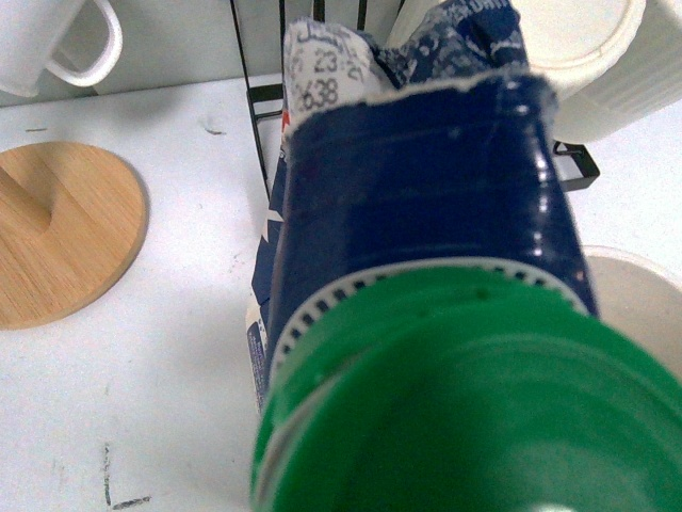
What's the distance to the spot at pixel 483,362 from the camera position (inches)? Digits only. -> 2.3
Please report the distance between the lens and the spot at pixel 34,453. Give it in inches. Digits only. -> 8.0
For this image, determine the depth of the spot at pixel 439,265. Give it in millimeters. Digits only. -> 61
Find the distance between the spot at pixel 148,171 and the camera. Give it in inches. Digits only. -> 11.3
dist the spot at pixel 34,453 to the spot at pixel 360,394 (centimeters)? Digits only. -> 22.1
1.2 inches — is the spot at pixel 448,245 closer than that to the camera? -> No.
